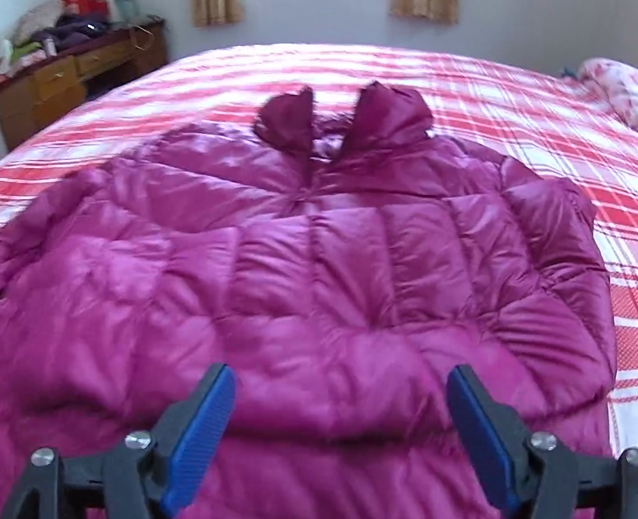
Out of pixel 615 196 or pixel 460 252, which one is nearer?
pixel 460 252

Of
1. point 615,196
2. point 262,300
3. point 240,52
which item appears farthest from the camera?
point 240,52

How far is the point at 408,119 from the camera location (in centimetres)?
29.5

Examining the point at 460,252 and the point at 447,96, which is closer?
the point at 460,252

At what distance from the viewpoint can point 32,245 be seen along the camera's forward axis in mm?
222

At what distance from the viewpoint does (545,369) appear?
5.12 inches

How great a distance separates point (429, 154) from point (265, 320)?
20.0 cm

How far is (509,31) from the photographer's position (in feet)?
4.714

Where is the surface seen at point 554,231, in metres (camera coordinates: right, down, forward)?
(0.142, -0.018, 0.183)

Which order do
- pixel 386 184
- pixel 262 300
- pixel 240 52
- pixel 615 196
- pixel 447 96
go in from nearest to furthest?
1. pixel 262 300
2. pixel 386 184
3. pixel 615 196
4. pixel 447 96
5. pixel 240 52

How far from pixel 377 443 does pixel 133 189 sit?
24.5 centimetres

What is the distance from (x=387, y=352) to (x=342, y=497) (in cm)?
6.3

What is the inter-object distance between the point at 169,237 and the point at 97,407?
12.3cm

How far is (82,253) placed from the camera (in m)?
0.191

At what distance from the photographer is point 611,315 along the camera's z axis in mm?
145

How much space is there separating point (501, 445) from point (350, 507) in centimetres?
6.3

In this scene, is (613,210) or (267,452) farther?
(613,210)

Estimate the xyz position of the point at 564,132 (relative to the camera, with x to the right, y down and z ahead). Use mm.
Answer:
(382, -205, 441)

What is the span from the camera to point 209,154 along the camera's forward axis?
0.300 metres

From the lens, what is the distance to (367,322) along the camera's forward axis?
0.171 meters

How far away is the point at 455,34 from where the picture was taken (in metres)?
1.566

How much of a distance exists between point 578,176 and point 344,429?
1.302ft

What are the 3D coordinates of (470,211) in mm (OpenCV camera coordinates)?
(96, -31, 211)
